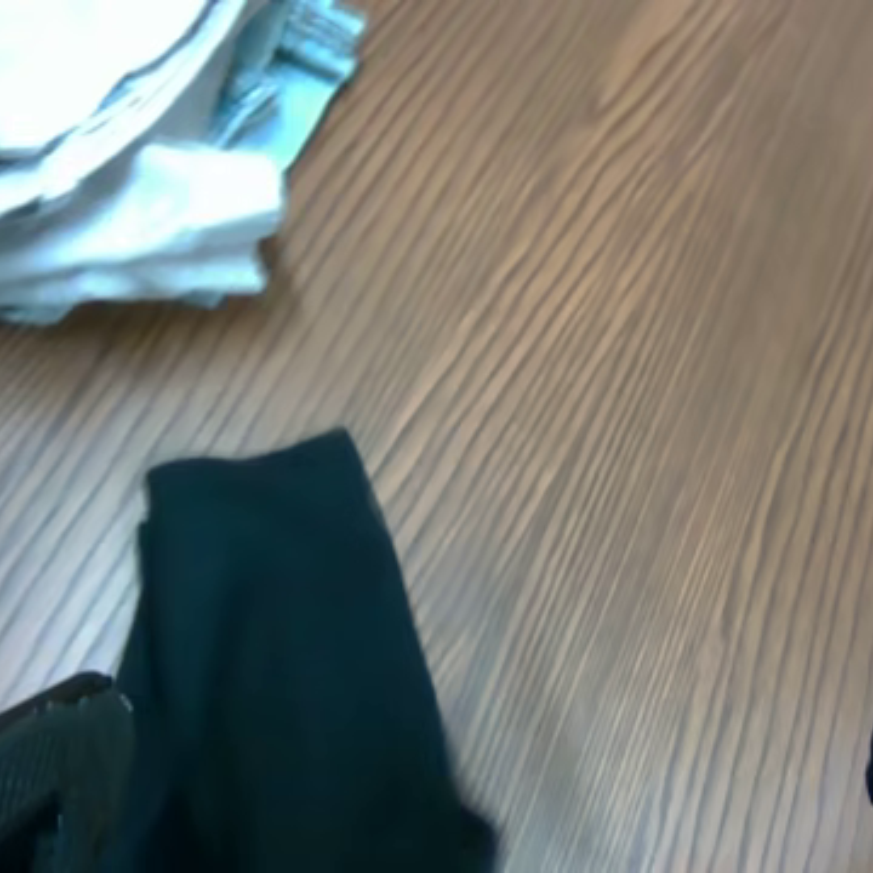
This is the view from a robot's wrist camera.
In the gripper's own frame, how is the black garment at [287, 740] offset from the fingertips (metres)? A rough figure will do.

0.08 m to the left, then 0.15 m down, then 0.14 m forward

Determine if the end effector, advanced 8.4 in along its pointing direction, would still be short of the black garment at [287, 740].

nope

